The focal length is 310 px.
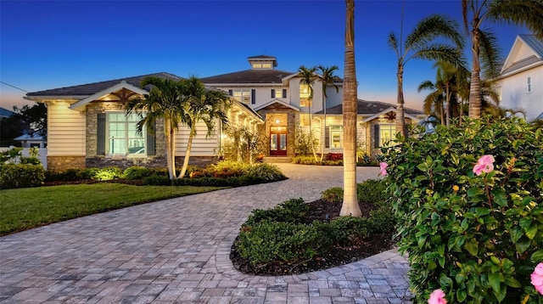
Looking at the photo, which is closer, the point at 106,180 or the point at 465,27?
the point at 465,27

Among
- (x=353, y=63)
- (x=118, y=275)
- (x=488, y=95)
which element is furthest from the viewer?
(x=488, y=95)

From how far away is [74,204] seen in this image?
8.09 meters

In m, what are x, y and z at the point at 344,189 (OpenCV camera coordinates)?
(1.47, 0.76, 6.15)

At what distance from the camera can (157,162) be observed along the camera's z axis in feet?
46.7

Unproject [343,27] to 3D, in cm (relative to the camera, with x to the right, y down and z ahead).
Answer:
(163, -283, 698)

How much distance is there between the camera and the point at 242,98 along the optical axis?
2678 centimetres

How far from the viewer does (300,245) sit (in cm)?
397

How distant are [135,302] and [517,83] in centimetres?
2805

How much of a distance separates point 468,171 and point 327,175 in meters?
13.7

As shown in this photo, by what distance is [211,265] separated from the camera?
402cm

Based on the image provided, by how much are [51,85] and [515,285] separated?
28414mm

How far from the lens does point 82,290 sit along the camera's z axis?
3.31 m

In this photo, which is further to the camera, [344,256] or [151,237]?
[151,237]

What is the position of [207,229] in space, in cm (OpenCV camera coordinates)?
(-121, 147, 580)

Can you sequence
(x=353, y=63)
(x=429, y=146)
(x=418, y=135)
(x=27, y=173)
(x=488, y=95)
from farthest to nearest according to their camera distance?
(x=488, y=95), (x=27, y=173), (x=353, y=63), (x=418, y=135), (x=429, y=146)

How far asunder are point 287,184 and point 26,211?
810 cm

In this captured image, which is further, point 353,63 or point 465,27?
point 465,27

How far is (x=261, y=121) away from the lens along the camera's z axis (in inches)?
921

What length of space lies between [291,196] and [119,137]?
9.45 m

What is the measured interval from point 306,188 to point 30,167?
10.9m

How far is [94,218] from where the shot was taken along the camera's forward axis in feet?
22.5

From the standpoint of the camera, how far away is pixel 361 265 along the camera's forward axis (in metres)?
3.88
